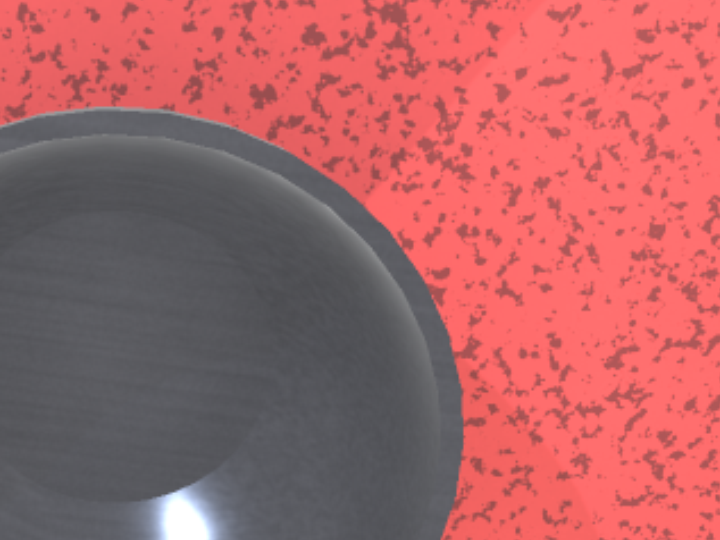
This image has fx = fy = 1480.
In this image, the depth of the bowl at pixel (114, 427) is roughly 8.7 inches.
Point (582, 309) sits 9.1 inches from the camera.
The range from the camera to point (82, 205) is 8.2 inches.
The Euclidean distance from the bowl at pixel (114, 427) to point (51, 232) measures 1.3 inches.
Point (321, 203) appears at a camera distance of 7.4 inches.
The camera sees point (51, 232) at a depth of 8.3 inches.
